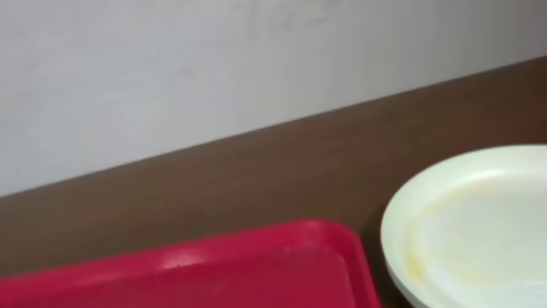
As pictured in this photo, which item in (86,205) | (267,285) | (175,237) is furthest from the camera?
(86,205)

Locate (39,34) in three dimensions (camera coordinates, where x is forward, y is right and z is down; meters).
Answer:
(0.563, -0.282, -0.143)

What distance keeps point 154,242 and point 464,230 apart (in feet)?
0.886

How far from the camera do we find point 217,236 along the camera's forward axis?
401 millimetres

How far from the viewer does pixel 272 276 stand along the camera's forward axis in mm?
367

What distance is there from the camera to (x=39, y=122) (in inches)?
23.98

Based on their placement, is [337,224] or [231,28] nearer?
[337,224]

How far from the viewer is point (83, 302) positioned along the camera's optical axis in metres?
0.387

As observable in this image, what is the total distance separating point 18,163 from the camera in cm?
63.2

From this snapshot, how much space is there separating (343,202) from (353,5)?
25.6 centimetres

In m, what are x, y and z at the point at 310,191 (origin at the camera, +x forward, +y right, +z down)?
(0.464, 0.034, 0.037)

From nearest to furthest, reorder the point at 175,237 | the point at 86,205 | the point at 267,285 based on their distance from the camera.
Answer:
the point at 267,285 → the point at 175,237 → the point at 86,205

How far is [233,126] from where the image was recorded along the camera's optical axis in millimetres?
630

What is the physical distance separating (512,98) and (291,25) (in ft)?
0.830

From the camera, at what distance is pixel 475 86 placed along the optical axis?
585 mm

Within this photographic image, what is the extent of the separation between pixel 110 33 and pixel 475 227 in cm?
44.6

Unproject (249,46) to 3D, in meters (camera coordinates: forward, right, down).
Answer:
(0.586, -0.030, -0.128)

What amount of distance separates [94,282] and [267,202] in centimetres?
17.6

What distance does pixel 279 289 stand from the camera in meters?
0.351

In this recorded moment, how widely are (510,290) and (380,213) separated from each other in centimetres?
12.4

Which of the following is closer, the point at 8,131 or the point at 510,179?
the point at 510,179

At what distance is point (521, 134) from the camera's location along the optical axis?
46.8 cm
